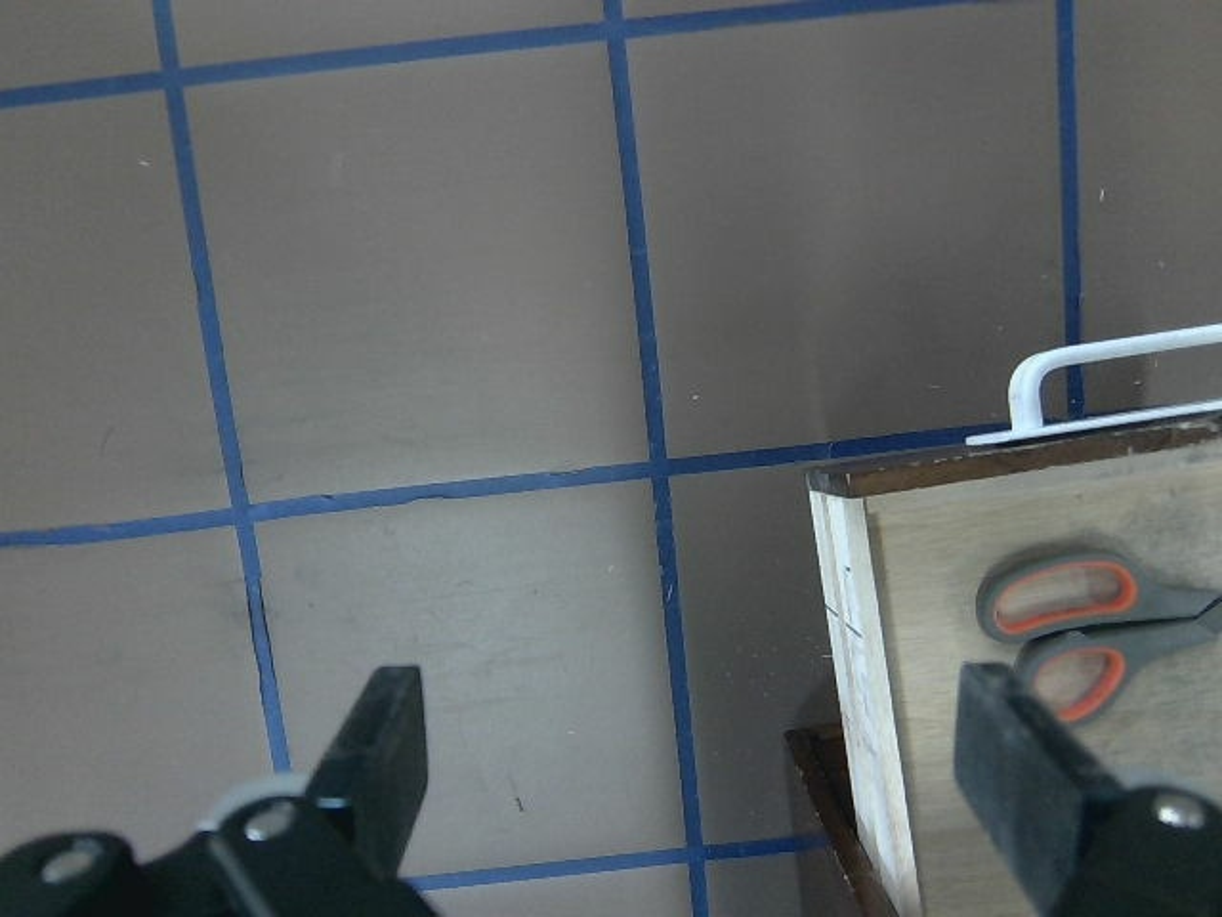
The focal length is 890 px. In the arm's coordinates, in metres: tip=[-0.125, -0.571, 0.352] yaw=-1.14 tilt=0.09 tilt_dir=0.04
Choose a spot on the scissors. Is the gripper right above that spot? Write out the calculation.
Scissors: at (1093, 619)
Spot straight below the gripper: (640, 447)
Gap right in the picture ~ 0.195 m
Gap up in the picture ~ -0.067 m
Picture right, in the arm's axes = (cos(yaw), sin(yaw)) = (cos(-1.14), sin(-1.14)) = (0.418, -0.909)
Picture up, in the arm's axes = (-sin(yaw), cos(yaw)) = (0.909, 0.418)
Move = gap right * picture right + gap up * picture up = 0.195 * (0.418, -0.909) + (-0.067) * (0.909, 0.418) = (0.021, -0.205) m
New position = tip + move = (-0.125, -0.571) + (0.021, -0.205) = (-0.104, -0.776) m
Length of the move = sqrt(0.021**2 + (-0.205)**2) = 0.206 m
Lined up (within 0.02 m)? 0.206 >= 0.02, so no
